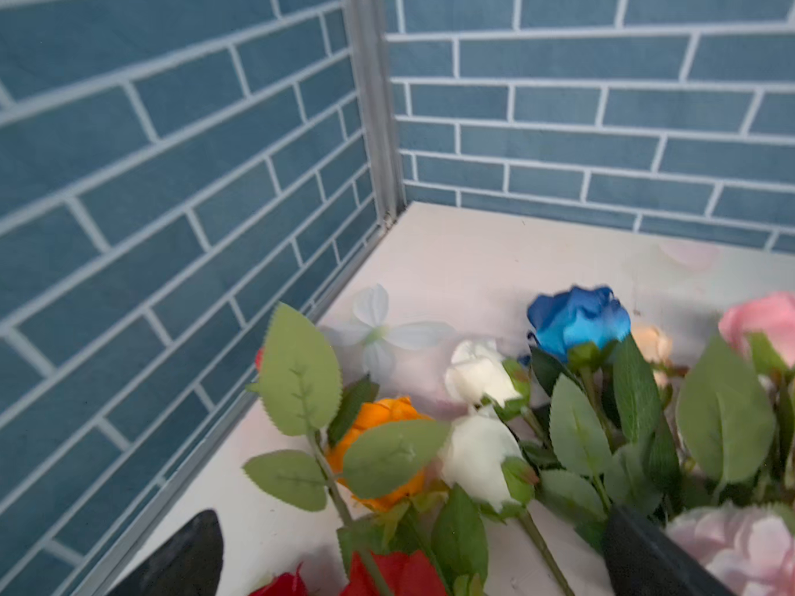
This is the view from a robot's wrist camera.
Q: fingertips to the pink bloom at 788,316, forward component along the gripper's pointing direction only?
1) 14.5 centimeters
2) 28.0 centimeters
3) 104.1 centimeters
4) 54.0 centimeters
A: 1) 14.5 centimeters
Q: Does the ray from the fingers go within 5 centimeters of the red rose at 412,580?
1) No
2) Yes
A: 1) No
Q: if the hand moves 7 centimeters straight ahead, does it still fall short of the red rose at 412,580
1) Yes
2) No
A: 2) No
Q: How far to the side of the end effector does the pink bloom at 788,316 lie?
1) right 23.1 centimeters
2) left 23.1 centimeters
A: 1) right 23.1 centimeters
